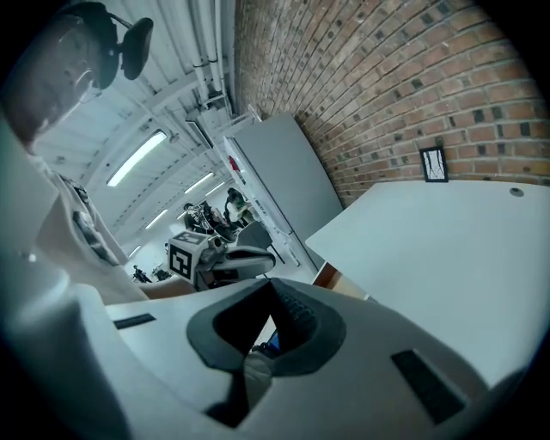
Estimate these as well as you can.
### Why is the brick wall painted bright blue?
The brick wall isn't blue; its bricks are mostly reddish-brown and tan.

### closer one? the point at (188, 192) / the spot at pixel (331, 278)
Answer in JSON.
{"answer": "spot at pixel (331, 278)"}

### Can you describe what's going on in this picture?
This is a tilted, wide-angle view of an indoor workspace with a brick wall, a pale table and long ceiling lights. A person wearing glasses and a headset is at the upper left, close to the camera. A gripper with a black-and-white square marker is near the middle, and more equipment is visible in the background.

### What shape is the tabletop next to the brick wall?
Roughly rectangular, with rounded corners

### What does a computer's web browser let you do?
View and use websites

